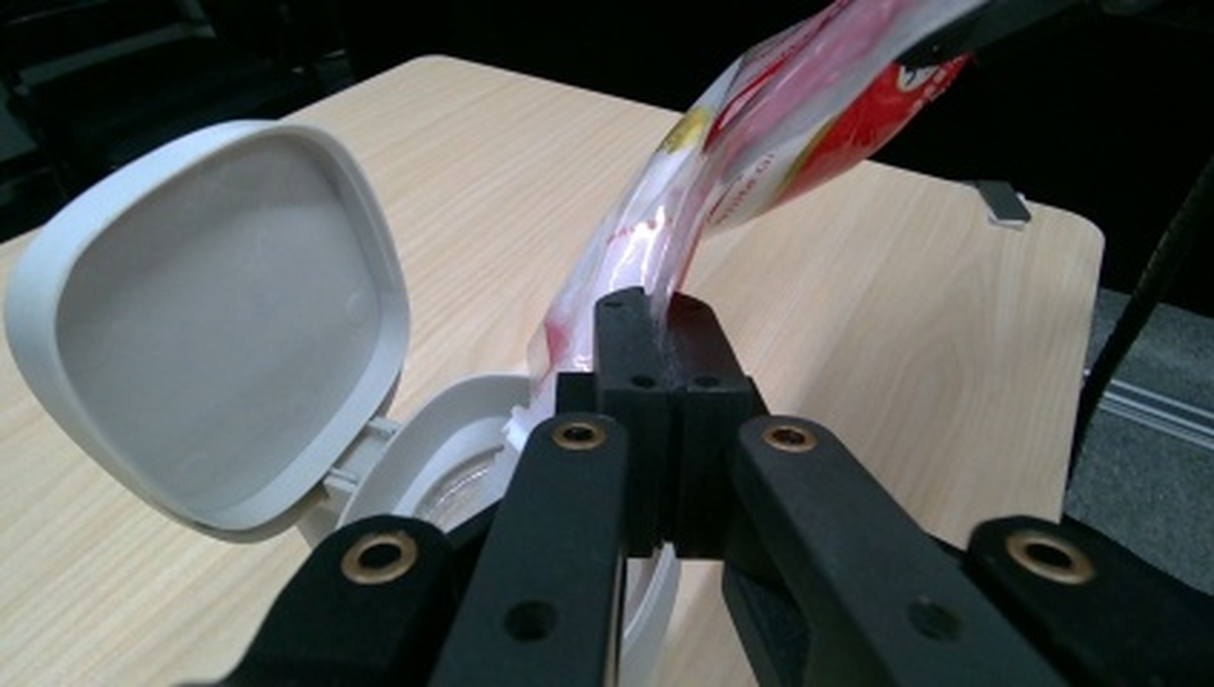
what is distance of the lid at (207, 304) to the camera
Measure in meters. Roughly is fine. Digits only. 0.12
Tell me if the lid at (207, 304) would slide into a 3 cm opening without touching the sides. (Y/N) N
